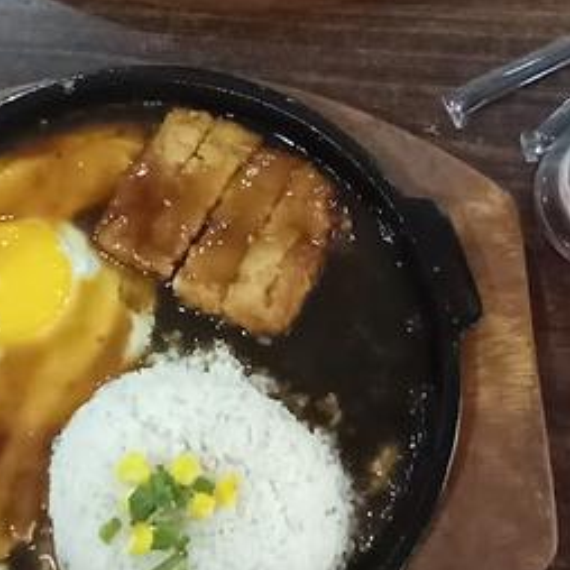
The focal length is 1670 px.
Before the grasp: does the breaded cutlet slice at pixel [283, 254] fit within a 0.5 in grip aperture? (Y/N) N
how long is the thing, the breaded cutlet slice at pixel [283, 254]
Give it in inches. 2.6
